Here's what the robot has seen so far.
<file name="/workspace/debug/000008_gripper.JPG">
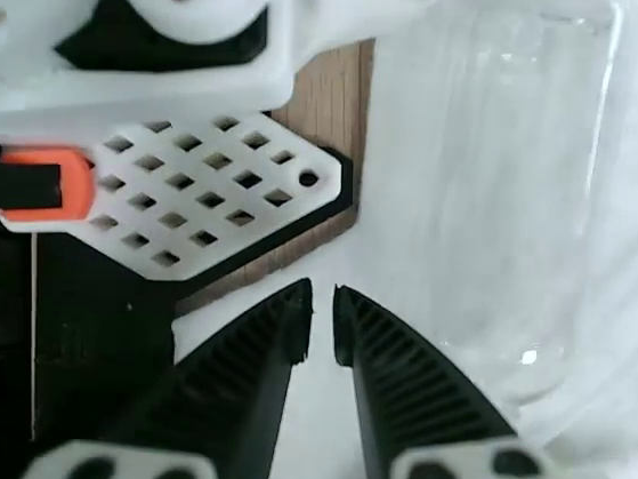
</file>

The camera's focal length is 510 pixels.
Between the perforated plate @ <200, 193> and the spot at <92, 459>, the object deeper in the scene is the perforated plate @ <200, 193>.
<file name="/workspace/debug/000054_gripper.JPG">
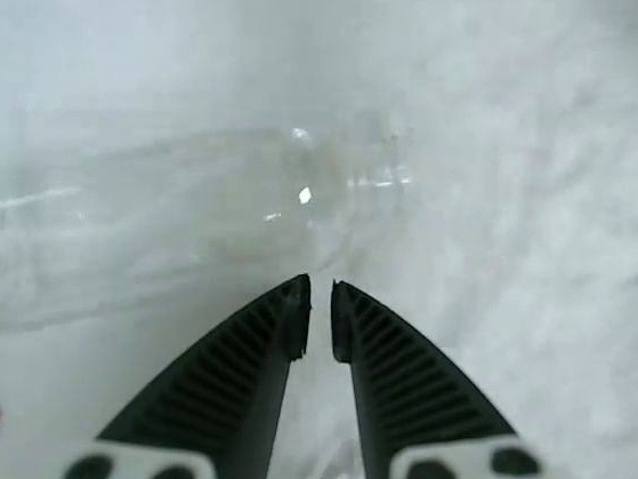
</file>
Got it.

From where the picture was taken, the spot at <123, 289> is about 16.2 centimeters away.
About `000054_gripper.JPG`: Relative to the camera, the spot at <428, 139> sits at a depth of 16.7 centimeters.
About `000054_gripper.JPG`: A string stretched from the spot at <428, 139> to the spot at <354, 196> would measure 3.1 centimeters.
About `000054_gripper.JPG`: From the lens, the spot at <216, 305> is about 16.0 centimeters away.
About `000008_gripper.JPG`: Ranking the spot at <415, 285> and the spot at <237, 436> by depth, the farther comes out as the spot at <415, 285>.
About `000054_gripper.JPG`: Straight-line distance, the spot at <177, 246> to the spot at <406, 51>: 9.9 centimeters.
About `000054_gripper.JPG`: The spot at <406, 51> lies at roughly 17.3 centimeters from the camera.
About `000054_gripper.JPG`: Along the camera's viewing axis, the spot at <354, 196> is 16.5 centimeters out.
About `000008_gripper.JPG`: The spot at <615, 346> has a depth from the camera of 15.5 centimeters.
